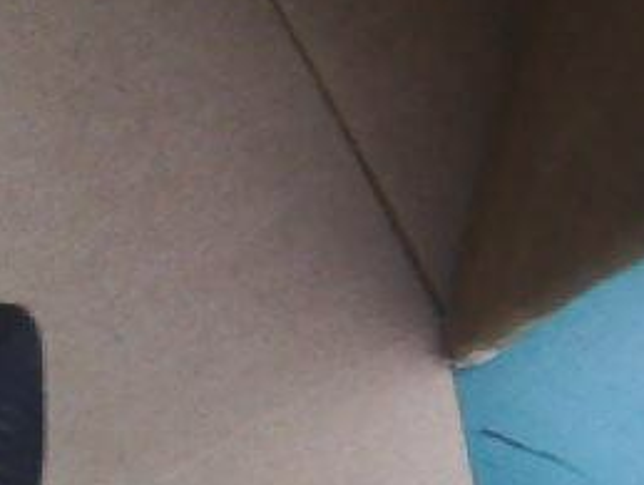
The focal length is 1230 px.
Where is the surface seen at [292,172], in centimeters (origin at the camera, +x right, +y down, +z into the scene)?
(-0.6, -1.5, 26.4)

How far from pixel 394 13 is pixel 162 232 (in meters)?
0.069

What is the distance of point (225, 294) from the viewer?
261 mm

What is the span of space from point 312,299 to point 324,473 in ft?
0.113

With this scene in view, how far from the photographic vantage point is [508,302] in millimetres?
220

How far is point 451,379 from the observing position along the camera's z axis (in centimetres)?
25.8

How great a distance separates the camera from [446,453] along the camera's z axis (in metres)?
0.257

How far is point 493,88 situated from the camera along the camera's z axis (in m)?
0.265

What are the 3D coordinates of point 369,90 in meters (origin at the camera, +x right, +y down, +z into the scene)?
(0.010, -0.033, 0.266)

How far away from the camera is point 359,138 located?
26.5 cm

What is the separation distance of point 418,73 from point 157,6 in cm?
6.0

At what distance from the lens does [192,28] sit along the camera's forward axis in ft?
0.882

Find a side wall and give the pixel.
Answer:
[600, 83]

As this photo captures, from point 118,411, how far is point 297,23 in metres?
0.090

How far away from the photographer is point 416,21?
268 millimetres
